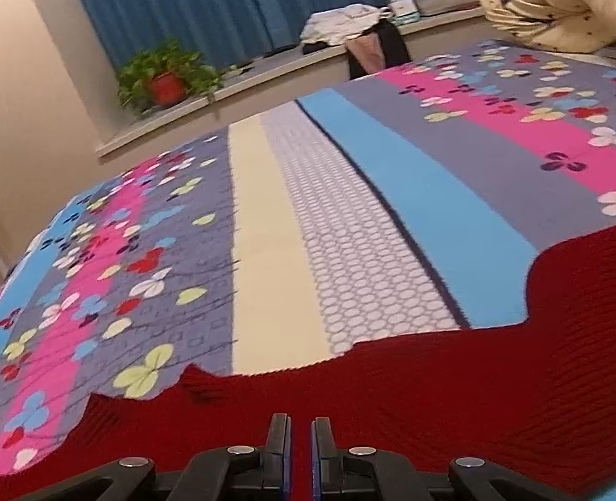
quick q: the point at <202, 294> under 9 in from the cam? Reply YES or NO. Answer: NO.
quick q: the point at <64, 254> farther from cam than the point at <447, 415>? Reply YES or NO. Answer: YES.
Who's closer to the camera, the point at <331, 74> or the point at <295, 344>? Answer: The point at <295, 344>.
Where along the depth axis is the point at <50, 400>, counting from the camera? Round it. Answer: 19 in.
